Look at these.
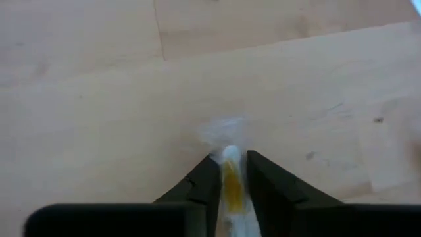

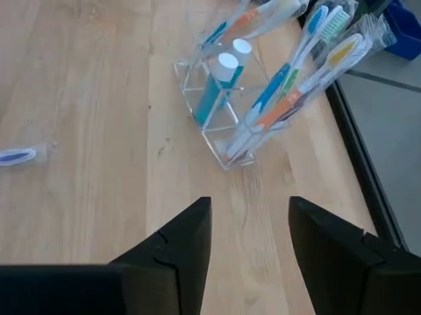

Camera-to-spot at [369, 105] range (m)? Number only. 2.067
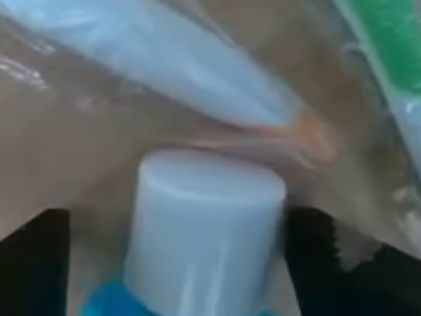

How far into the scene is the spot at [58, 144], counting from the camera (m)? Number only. 0.091
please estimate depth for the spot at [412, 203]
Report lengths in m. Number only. 0.097
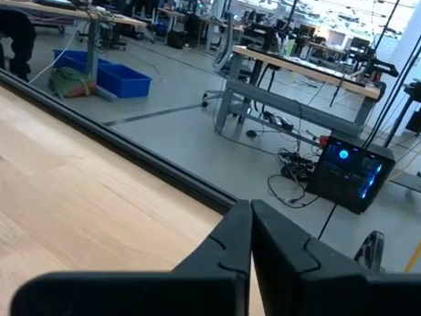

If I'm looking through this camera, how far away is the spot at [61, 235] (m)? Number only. 0.259
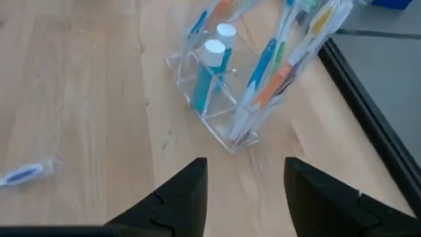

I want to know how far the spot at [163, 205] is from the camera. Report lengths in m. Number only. 0.067
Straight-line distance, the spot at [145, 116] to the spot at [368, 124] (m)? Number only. 0.309
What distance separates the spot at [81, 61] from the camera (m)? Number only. 0.378
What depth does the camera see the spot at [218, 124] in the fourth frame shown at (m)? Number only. 2.908
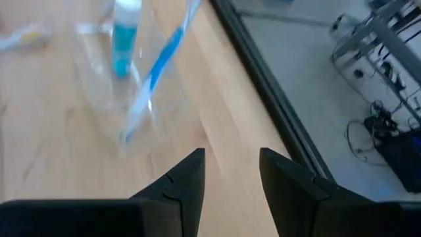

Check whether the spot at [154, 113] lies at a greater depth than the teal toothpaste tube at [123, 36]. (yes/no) yes
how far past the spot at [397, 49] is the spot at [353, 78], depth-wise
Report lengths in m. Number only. 0.479
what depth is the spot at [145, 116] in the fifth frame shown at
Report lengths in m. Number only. 0.345
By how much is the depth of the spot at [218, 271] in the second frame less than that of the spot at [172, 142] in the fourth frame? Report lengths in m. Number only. 2.191
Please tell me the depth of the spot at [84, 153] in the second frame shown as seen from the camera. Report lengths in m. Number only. 0.295
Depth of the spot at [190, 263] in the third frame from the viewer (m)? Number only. 0.089
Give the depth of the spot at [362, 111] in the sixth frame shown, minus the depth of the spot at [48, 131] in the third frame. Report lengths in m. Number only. 1.986
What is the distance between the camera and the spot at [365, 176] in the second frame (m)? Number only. 0.396
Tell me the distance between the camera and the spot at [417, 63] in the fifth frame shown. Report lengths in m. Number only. 2.176
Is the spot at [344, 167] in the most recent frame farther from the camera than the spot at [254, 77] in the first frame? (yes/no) yes
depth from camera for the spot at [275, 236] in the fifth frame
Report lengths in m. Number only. 0.287
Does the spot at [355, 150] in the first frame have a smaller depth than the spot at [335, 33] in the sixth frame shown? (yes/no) yes
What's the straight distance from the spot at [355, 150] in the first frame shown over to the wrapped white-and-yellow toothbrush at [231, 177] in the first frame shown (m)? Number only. 0.071
